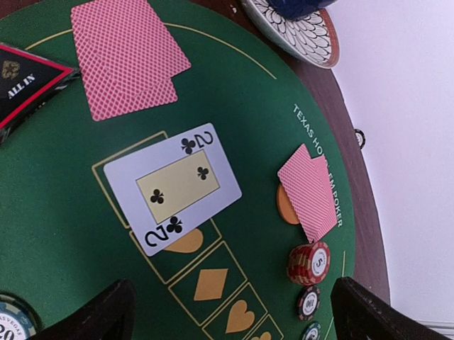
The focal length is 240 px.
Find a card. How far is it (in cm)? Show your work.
Pixel: (172, 184)
Edge pixels: (156, 144), (194, 228)
Apparent size = √((194 − 156)² + (228 − 144)²) = 92 px
Real size ≈ 6.3 cm
Depth = focal length × real size ÷ apparent size = 240 × 6.3 ÷ 92 = 16.4 cm
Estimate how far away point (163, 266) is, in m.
0.14
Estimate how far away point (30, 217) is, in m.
0.10
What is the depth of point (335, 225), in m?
0.28
